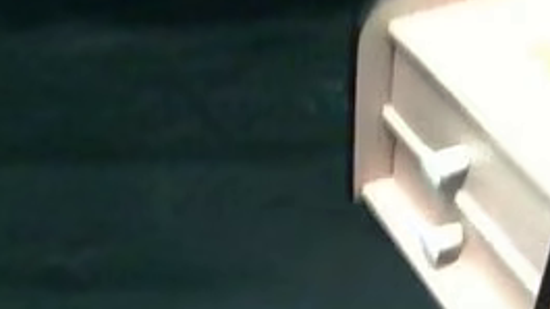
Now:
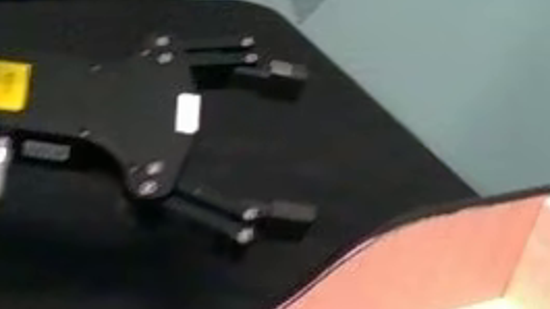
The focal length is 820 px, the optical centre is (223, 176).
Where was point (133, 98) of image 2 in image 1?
out of view
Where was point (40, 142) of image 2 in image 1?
out of view
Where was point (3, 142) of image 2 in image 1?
out of view
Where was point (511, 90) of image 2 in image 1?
out of view
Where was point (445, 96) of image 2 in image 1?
out of view
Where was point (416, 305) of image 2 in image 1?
out of view
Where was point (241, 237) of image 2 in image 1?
out of view
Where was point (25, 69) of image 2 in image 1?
out of view
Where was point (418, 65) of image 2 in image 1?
out of view
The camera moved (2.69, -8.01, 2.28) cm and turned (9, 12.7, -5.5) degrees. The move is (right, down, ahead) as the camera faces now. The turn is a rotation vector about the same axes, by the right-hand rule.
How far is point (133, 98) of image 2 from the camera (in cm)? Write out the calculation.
Same point in image 1: out of view, so can't triangulate
Depth by eye: about 34.1 cm
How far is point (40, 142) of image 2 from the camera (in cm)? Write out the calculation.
Same point in image 1: out of view, so can't triangulate
Depth by eye: about 32.7 cm
